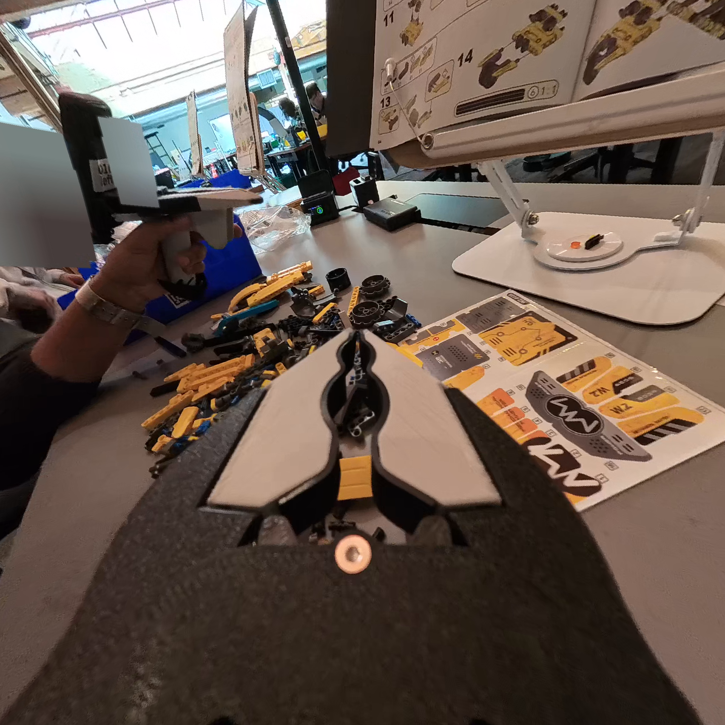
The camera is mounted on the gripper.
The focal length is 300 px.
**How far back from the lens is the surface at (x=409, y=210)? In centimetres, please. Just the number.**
51.3

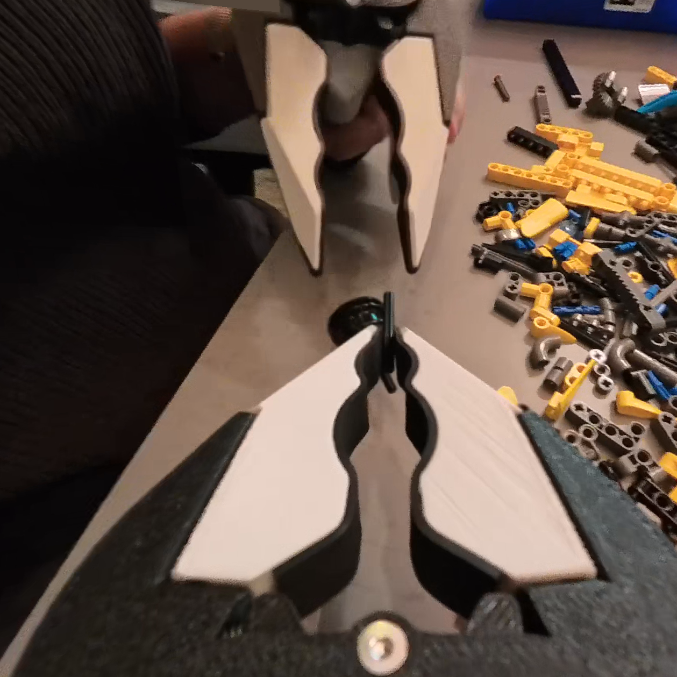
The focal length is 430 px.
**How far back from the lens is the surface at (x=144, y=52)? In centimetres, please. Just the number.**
27.5

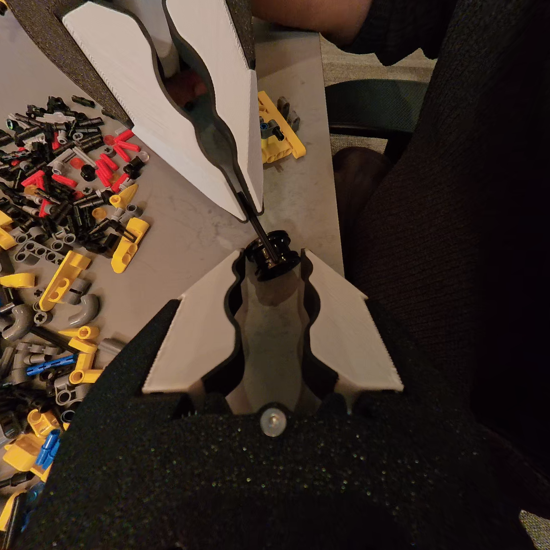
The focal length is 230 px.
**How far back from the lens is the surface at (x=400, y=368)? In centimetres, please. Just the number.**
6.8

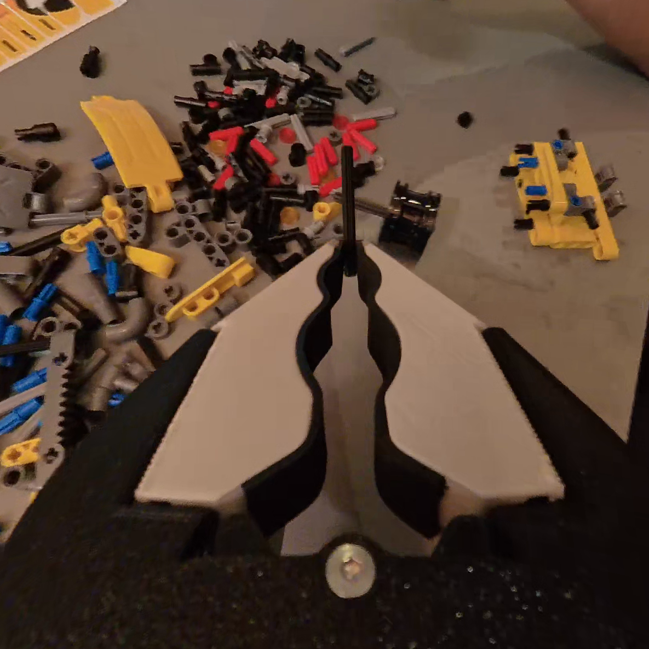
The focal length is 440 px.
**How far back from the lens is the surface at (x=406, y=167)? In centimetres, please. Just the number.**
22.0

